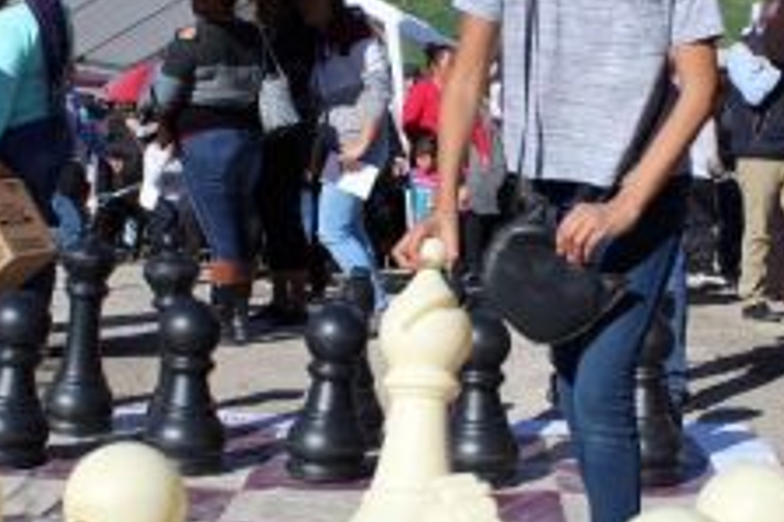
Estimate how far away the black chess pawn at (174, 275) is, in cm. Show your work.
Opposite edges: (162, 231), (162, 311)
True size ≈ 21.9 cm
Size in pixels = 311 − 231 = 80 px
Focal length ≈ 1690 px
Depth = focal length × true size / size in pixels = 1690 × 21.9 / 80 = 462.6 cm
